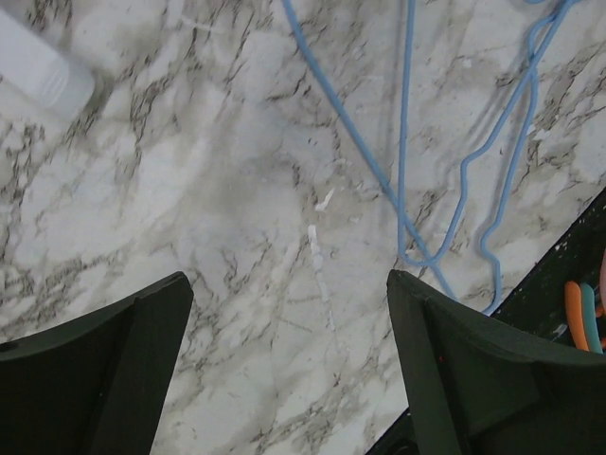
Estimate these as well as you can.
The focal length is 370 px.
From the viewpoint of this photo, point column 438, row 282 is 29.3 centimeters away.
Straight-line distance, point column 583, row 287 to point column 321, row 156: 23.5 centimeters.
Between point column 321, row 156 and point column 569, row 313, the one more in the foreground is point column 321, row 156.
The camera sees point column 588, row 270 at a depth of 30.6 centimeters.
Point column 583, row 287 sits 29.3 centimeters from the camera.
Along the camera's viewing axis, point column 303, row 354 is 30.1 centimeters out.
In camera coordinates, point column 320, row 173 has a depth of 25.3 centimeters.
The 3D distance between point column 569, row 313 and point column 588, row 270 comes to 3.9 centimeters.
